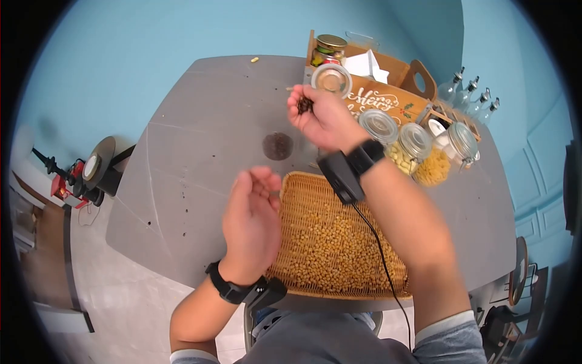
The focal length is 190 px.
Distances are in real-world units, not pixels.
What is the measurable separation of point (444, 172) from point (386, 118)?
9.29 inches

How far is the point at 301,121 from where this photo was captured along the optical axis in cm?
28.4

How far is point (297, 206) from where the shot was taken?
16.31 inches

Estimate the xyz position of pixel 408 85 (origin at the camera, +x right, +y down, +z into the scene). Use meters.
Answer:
(0.381, -0.342, 0.468)

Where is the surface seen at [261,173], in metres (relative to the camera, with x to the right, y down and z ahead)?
(-0.040, -0.017, 0.222)

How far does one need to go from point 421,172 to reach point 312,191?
0.310 m

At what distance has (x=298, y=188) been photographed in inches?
16.90

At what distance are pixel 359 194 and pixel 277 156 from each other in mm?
274

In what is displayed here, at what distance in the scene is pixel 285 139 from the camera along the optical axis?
46.6 centimetres

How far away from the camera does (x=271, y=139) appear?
1.494 ft

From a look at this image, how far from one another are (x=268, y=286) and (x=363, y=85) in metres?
0.457

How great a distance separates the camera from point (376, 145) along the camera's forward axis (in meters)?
0.222

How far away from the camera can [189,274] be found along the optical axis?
0.335m

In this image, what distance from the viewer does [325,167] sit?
8.59 inches

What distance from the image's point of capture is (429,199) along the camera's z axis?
0.193m

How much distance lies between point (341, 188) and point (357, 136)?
73 millimetres

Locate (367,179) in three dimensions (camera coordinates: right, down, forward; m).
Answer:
(0.093, -0.011, 0.228)

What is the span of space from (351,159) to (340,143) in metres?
0.028
